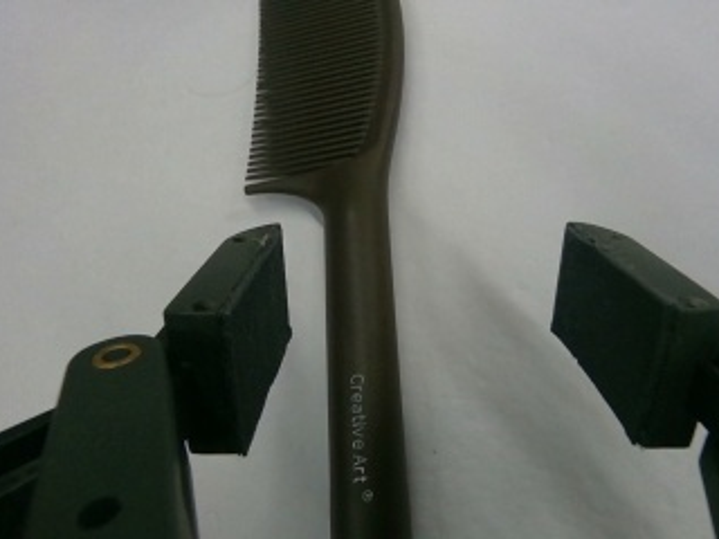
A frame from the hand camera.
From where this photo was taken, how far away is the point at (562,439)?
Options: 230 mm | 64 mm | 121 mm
121 mm
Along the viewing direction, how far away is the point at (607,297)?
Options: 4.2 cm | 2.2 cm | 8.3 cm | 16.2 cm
8.3 cm
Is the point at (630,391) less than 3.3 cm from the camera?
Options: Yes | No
No
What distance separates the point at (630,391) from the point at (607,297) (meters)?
0.016 m
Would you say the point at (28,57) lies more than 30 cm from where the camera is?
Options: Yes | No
No
